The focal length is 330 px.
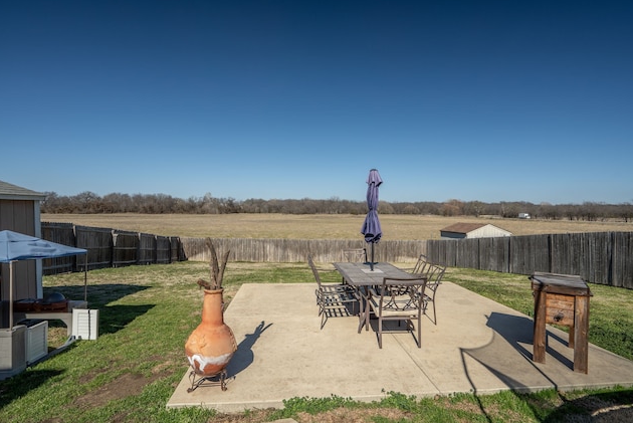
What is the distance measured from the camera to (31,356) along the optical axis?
429 centimetres

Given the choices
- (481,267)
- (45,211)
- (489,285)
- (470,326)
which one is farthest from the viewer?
(45,211)

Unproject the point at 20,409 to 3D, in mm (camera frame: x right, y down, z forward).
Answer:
(-2905, 1946, 3250)

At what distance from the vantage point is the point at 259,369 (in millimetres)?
3963

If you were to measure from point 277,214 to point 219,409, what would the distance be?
232 feet

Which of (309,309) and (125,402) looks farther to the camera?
(309,309)

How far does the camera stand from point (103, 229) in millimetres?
14015

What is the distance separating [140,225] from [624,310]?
40.0 meters

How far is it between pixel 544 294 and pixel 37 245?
6828 mm

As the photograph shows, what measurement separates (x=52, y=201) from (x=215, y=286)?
6834cm

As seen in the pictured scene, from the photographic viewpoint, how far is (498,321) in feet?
19.6

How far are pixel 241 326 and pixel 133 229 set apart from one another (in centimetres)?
3165

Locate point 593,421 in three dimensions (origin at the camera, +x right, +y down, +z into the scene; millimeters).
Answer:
(2523, 1917, 3018)

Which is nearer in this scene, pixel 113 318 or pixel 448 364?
pixel 448 364

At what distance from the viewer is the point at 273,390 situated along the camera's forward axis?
347cm

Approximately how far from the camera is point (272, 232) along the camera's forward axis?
113 ft

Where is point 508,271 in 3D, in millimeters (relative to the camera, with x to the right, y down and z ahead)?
(8236, 2593, 14178)

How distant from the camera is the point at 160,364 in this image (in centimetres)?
430

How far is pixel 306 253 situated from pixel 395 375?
567 inches

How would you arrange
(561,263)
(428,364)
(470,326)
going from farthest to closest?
1. (561,263)
2. (470,326)
3. (428,364)

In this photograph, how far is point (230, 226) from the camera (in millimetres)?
41154

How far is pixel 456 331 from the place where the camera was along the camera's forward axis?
5.41 m

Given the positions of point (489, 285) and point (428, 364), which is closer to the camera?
point (428, 364)
